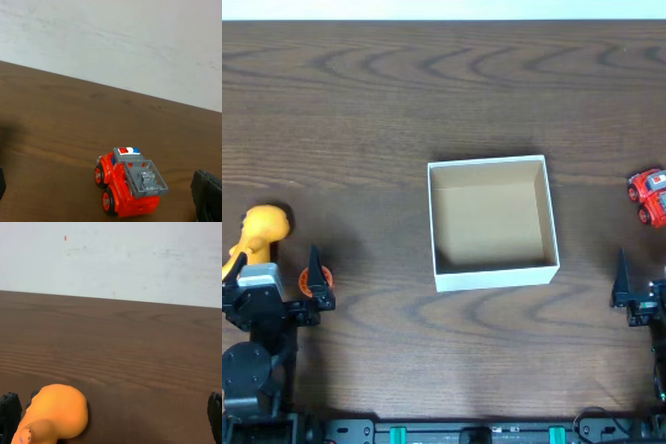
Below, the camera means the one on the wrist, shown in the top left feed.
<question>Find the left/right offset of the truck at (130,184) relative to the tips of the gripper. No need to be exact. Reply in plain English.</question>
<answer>My estimate is 4 cm to the right.</answer>
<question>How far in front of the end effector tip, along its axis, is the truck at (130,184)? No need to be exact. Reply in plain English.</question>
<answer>That'd be 10 cm.</answer>
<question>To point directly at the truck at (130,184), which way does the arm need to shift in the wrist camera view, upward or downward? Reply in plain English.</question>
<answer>It has to go down to point at the truck at (130,184).</answer>
